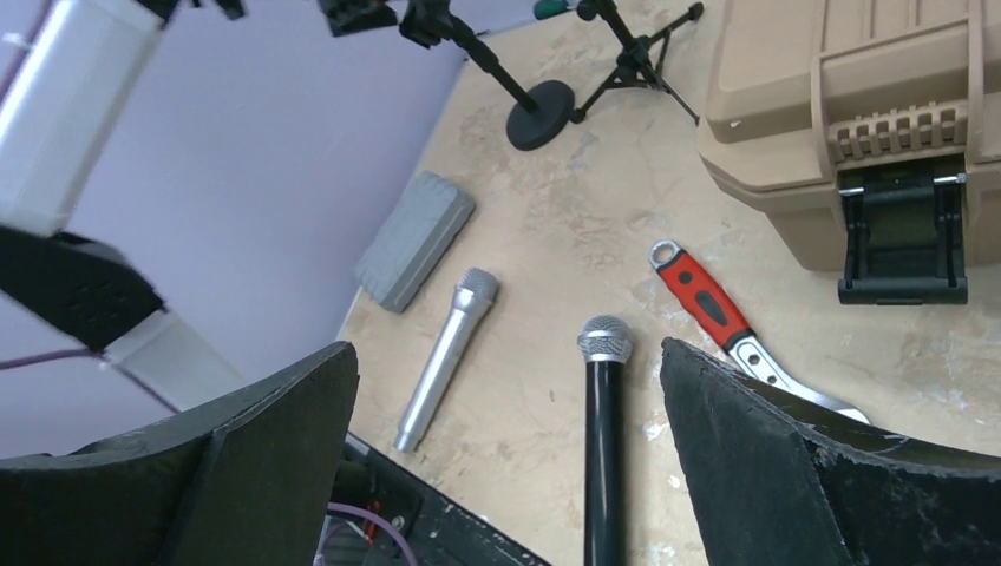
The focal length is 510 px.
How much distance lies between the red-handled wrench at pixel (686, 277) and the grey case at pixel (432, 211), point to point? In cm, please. about 37.7 cm
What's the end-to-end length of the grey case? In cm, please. about 19.4 cm
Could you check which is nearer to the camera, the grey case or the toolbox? the toolbox
